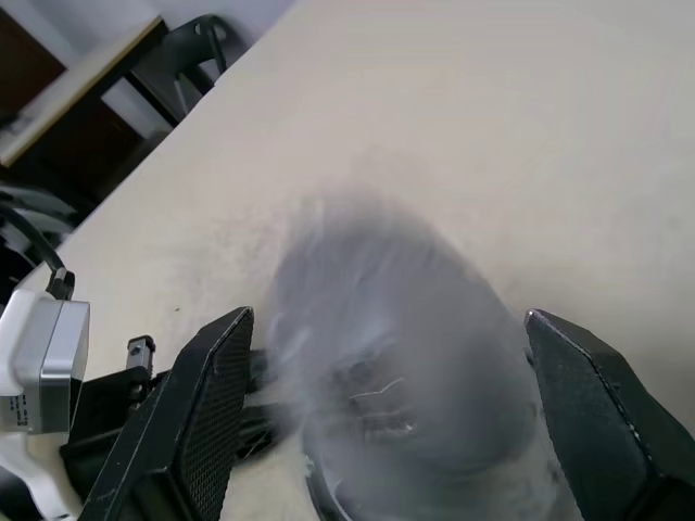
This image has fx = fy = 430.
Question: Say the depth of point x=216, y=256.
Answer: Roughly 31.9 centimetres from the viewpoint.

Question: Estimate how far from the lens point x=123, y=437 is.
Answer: Around 6.6 centimetres.

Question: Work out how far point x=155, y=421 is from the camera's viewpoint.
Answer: About 6.8 centimetres.

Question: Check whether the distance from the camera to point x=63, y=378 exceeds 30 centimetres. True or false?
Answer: False

